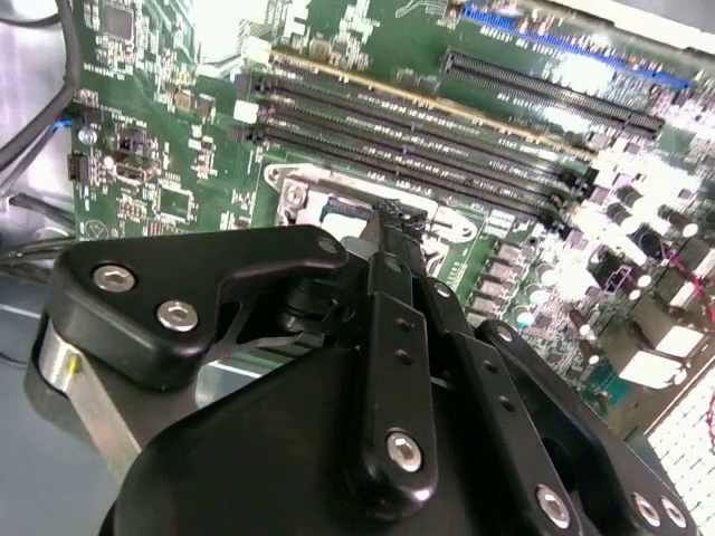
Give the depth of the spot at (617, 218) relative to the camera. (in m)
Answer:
0.199 meters
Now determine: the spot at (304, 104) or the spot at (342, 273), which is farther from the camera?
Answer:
the spot at (304, 104)
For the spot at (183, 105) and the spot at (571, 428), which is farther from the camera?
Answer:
the spot at (183, 105)
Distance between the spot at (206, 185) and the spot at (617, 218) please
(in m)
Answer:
0.191 meters
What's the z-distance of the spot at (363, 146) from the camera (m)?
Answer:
0.193 meters
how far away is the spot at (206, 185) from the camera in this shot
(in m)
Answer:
0.211 meters
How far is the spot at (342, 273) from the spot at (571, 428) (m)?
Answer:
0.063 meters
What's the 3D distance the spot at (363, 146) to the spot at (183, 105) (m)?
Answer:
0.080 meters
